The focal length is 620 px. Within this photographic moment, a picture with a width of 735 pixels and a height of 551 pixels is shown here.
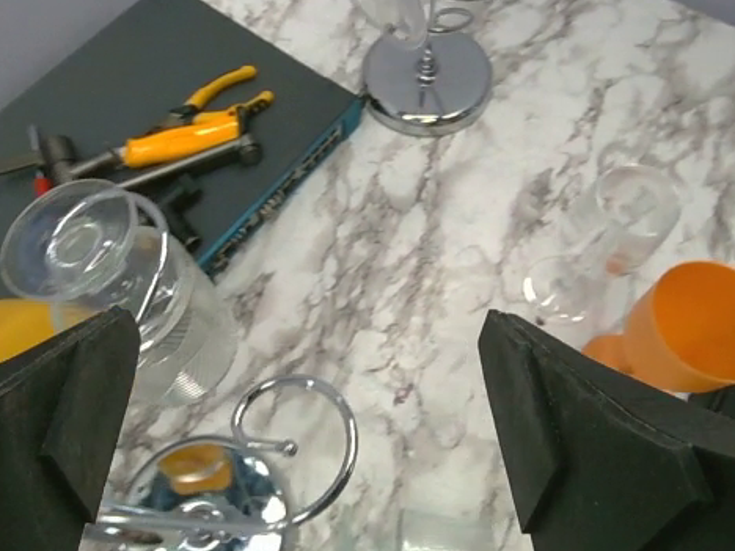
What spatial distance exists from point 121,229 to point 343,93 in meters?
0.435

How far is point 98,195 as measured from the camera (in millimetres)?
241

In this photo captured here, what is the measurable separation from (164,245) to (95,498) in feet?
0.447

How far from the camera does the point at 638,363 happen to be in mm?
453

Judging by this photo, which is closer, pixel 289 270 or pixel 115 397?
pixel 115 397

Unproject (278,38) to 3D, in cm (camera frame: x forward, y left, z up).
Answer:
(71.3, 10.5, 28.1)

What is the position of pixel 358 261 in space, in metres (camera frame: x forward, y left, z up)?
(0.606, 0.009, 0.014)

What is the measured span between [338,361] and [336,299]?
0.201 ft

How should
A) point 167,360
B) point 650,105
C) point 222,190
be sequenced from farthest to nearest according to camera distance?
1. point 650,105
2. point 222,190
3. point 167,360

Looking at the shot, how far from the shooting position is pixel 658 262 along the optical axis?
61.0 cm

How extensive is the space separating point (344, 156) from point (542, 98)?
0.759ft

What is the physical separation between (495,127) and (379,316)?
25.0 cm

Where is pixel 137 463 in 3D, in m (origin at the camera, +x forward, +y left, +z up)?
(0.530, 0.200, -0.164)

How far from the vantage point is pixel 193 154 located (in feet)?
1.882

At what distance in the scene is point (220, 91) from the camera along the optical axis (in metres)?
0.623

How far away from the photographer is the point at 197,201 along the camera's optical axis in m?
0.577

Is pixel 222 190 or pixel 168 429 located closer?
pixel 168 429

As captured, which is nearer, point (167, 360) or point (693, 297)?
point (167, 360)

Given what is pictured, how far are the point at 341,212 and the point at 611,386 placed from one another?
0.538 meters

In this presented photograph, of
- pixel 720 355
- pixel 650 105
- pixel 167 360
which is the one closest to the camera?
pixel 167 360

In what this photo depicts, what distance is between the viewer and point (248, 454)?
525mm

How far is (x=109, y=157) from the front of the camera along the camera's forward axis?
1.871ft

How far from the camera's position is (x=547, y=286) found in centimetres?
59.8
